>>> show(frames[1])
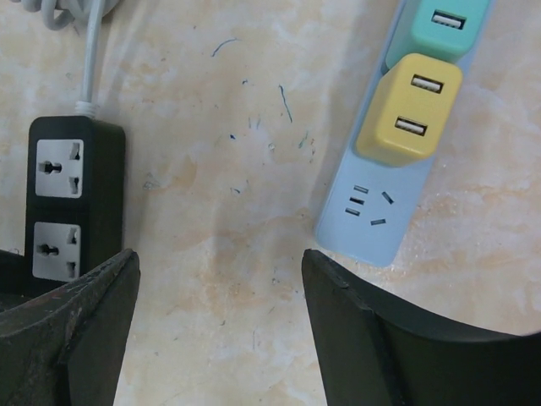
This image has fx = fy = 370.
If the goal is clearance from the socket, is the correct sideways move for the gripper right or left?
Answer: left
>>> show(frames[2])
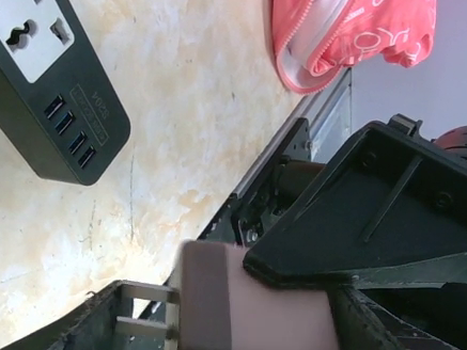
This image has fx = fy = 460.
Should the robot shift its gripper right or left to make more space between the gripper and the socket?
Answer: right
